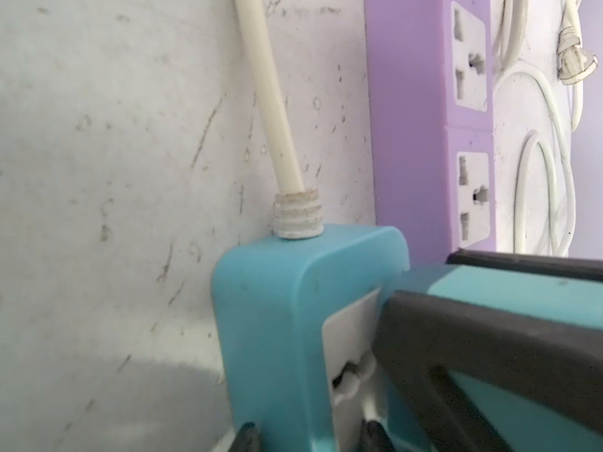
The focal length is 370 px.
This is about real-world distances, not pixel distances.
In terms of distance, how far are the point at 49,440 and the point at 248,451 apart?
0.04 meters

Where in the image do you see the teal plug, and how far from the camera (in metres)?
(533, 302), 0.070 metres

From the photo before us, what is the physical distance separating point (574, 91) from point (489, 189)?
0.37 m

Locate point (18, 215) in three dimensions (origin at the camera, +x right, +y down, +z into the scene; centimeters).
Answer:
(-5.3, -0.2, 7.2)

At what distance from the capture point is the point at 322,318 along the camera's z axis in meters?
0.09

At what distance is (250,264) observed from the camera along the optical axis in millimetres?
93

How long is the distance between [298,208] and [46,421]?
0.226 ft

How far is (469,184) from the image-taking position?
0.14 meters

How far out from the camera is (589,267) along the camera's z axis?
8.4 centimetres

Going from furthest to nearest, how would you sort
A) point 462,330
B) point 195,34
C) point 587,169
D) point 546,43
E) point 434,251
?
point 587,169 → point 546,43 → point 434,251 → point 195,34 → point 462,330

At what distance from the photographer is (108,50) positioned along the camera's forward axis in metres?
0.08

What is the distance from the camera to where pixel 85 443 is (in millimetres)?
80

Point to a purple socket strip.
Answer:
(417, 77)

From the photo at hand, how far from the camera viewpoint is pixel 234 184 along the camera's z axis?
0.10 meters

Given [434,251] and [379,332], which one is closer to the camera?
[379,332]

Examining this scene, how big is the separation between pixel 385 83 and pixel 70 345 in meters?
0.13

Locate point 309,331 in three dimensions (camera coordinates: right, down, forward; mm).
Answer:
(2, 22, 82)

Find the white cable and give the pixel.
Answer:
(260,49)

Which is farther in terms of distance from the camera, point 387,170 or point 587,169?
point 587,169

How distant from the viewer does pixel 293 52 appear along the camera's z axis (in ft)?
0.40
